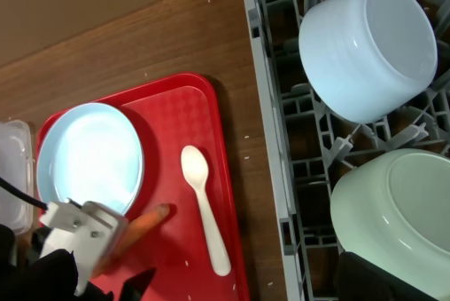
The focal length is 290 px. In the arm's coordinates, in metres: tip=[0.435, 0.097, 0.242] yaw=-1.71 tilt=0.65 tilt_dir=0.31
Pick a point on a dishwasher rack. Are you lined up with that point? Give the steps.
Dishwasher rack: pixel (319, 145)
Where the gripper would land, going straight down: (272, 220)
Offset right in the picture ~ 0.054 m
Offset up in the picture ~ 0.084 m
Picture right, in the arm's axes = (cos(yaw), sin(yaw)) = (cos(-1.71), sin(-1.71)) = (-0.139, -0.990)
Picture up, in the arm's axes = (-sin(yaw), cos(yaw)) = (0.990, -0.139)
Move = offset right * picture right + offset up * picture up = 0.054 * (-0.139, -0.990) + 0.084 * (0.990, -0.139) = (0.076, -0.065) m
New position = tip + move = (0.435, 0.097) + (0.076, -0.065) = (0.511, 0.032) m
Distance to move = sqrt(0.076**2 + (-0.065)**2) = 0.100 m
Lined up (within 0.02 m)? 0.100 >= 0.02, so no
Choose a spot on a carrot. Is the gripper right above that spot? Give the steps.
Carrot: pixel (150, 218)
Where the gripper would land, going straight down: (272, 220)
Offset right in the picture ~ -0.143 m
Offset up in the picture ~ 0.000 m
Picture right, in the arm's axes = (cos(yaw), sin(yaw)) = (cos(-1.71), sin(-1.71)) = (-0.139, -0.990)
Picture up, in the arm's axes = (-sin(yaw), cos(yaw)) = (0.990, -0.139)
Move = offset right * picture right + offset up * picture up = -0.143 * (-0.139, -0.990) + 0.000 * (0.990, -0.139) = (0.020, 0.142) m
New position = tip + move = (0.435, 0.097) + (0.020, 0.142) = (0.455, 0.239) m
Distance to move = sqrt(0.020**2 + 0.142**2) = 0.143 m
Lined up (within 0.02 m)? 0.143 >= 0.02, so no
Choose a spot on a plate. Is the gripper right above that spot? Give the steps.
Plate: pixel (91, 154)
Where the gripper would land, going straight down: (272, 220)
Offset right in the picture ~ -0.258 m
Offset up in the picture ~ 0.088 m
Picture right, in the arm's axes = (cos(yaw), sin(yaw)) = (cos(-1.71), sin(-1.71)) = (-0.139, -0.990)
Picture up, in the arm's axes = (-sin(yaw), cos(yaw)) = (0.990, -0.139)
Move = offset right * picture right + offset up * picture up = -0.258 * (-0.139, -0.990) + 0.088 * (0.990, -0.139) = (0.123, 0.243) m
New position = tip + move = (0.435, 0.097) + (0.123, 0.243) = (0.558, 0.340) m
Distance to move = sqrt(0.123**2 + 0.243**2) = 0.272 m
Lined up (within 0.02 m)? 0.272 >= 0.02, so no
